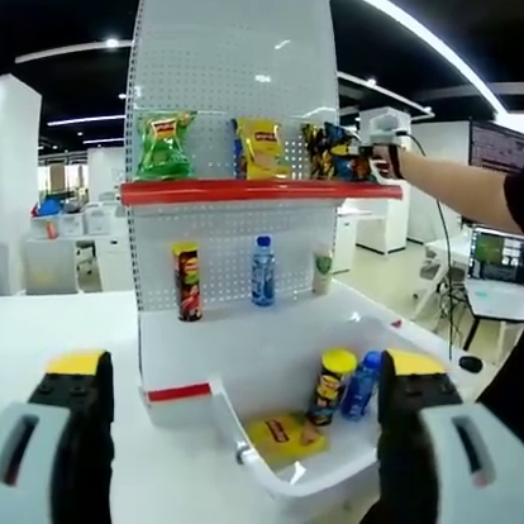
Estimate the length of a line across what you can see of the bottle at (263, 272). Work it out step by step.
Real size ≈ 21.1 cm
Opposite edges: (263, 236), (263, 305)
Size in pixels = 305 − 236 = 69 px
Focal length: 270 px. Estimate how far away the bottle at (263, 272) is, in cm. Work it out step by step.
Distance from the camera = focal length × real size / size in pixels = 270 × 21.1 / 69 = 82.6 cm
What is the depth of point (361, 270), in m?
3.481
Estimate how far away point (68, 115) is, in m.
3.949
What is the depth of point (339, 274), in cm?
340.7
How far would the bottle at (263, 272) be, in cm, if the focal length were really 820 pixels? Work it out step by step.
Distance from the camera = focal length × real size / size in pixels = 820 × 21.1 / 69 = 250.8 cm
